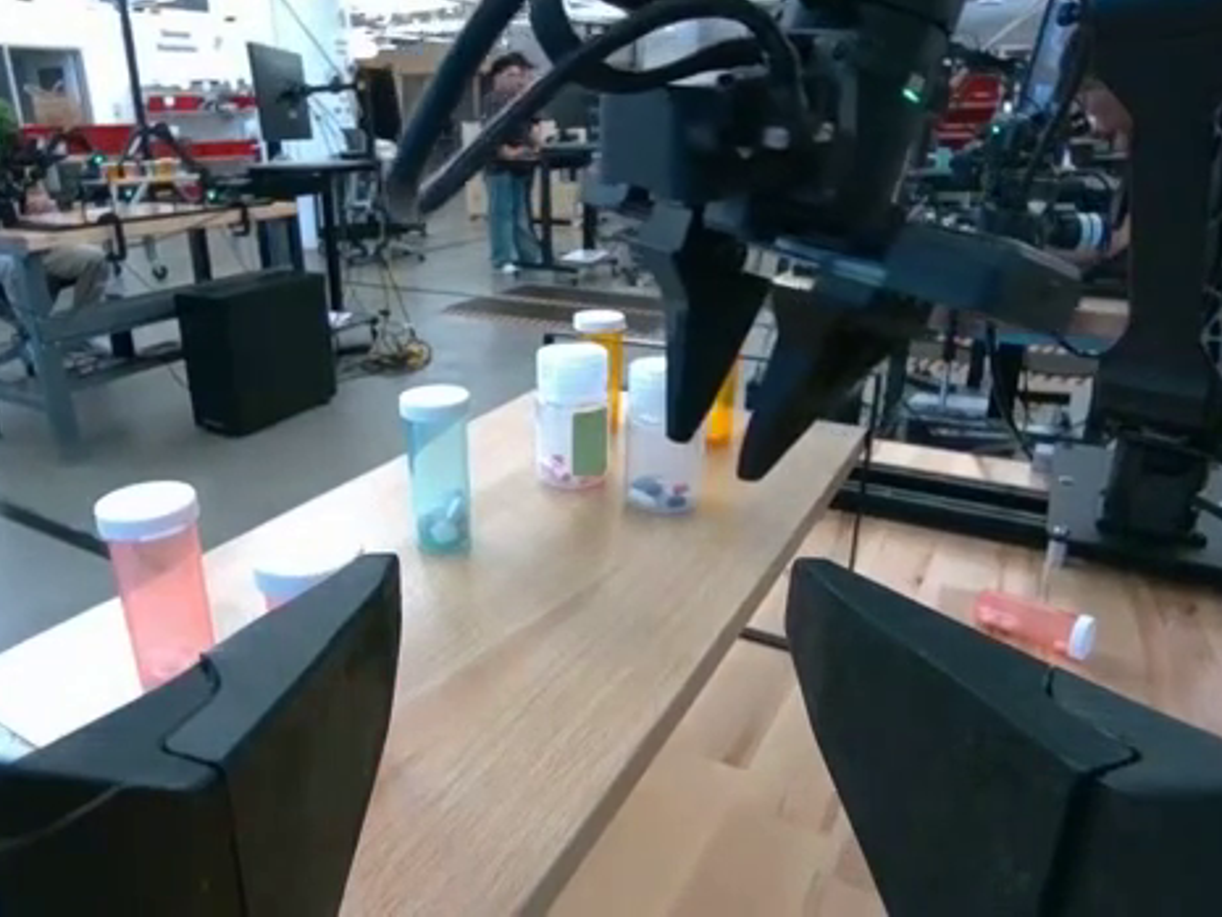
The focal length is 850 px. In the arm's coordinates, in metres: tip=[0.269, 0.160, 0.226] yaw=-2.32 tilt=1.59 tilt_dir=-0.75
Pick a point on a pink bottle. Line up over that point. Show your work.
Pink bottle: at (151, 511)
Going straight down, the gripper lands: below the picture
Gap right in the picture ≈ -0.117 m
Gap up in the picture ≈ 0.118 m
Picture right, in the arm's axes = (cos(yaw), sin(yaw)) = (cos(-2.32), sin(-2.32)) = (-0.681, -0.732)
Picture up, in the arm's axes = (-sin(yaw), cos(yaw)) = (0.732, -0.681)
Move = gap right × picture right + gap up × picture up = -0.117 × (-0.681, -0.732) + 0.118 × (0.732, -0.681) = (0.166, 0.005) m
Target = tip + move = (0.269, 0.160) + (0.166, 0.005) = (0.435, 0.165) m
Length of the move = √(0.166² + 0.005²) = 0.166 m
Lined up to begin with (within 0.02 m)? 0.166 ≥ 0.02, so no
